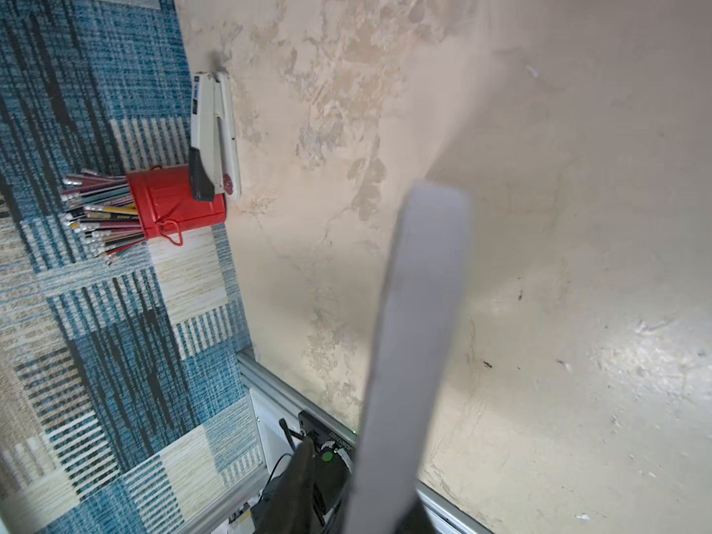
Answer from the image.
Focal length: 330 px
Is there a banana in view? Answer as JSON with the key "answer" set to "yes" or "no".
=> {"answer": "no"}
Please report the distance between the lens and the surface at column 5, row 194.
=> 412 millimetres
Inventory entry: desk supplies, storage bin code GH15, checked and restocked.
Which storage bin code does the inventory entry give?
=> The storage bin code is GH15.
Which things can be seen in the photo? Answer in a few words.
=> Pencils, red container, white-and-black tool, patterned cloth, beige surface, metal rail, grey gripper finger.
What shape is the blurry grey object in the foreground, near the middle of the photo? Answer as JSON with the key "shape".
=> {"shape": "long narrow strip with a rounded end"}
